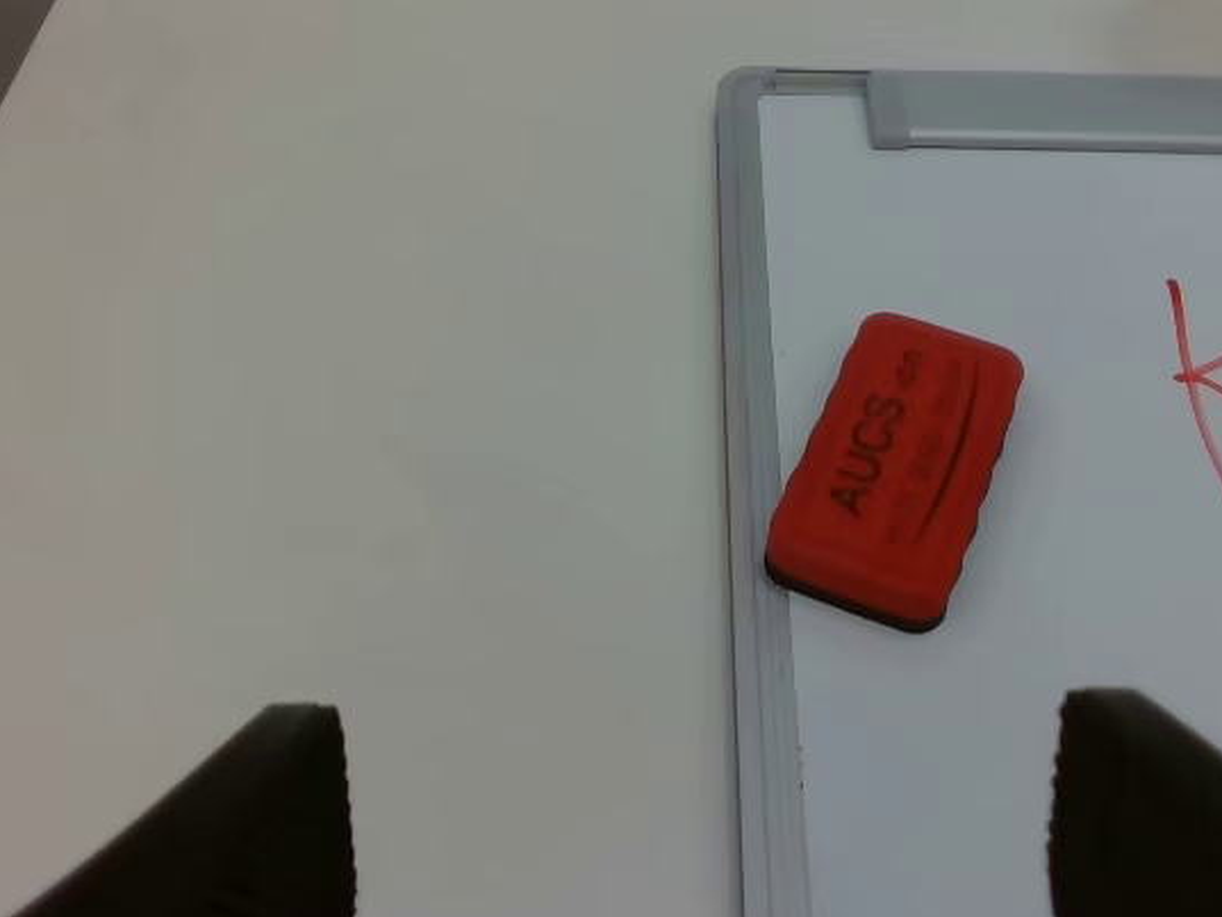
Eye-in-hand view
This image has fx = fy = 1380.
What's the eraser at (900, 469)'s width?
56 millimetres
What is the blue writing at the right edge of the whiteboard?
The marks there are red, not blue, and only part of them is in view.
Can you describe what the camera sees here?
A whiteboard with a grey frame lies on a pale surface, reaching past the right side of the view. A red eraser with dark lettering rests on it near its left edge, and some red marker lines show at the far right. Two dark gripper fingers poke in from the bottom of the picture.
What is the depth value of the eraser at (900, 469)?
437 millimetres
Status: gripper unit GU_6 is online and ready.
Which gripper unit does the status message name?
The status message names gripper unit GU_6.
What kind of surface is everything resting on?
A plain, pale tabletop.
